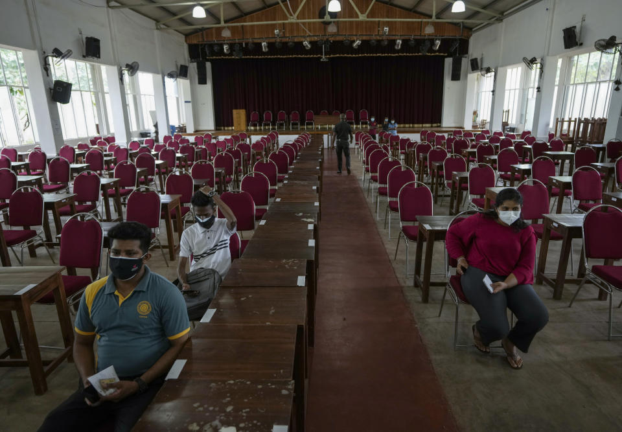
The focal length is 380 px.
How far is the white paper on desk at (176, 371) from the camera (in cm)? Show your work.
Endpoints: (165, 379), (187, 360)
Physical size ≈ 13.2 cm
Apparent size = √((187 − 165)² + (379 − 360)²) = 29 px
Distance = focal length × physical size / apparent size = 380 × 13.2 / 29 = 173.0 cm
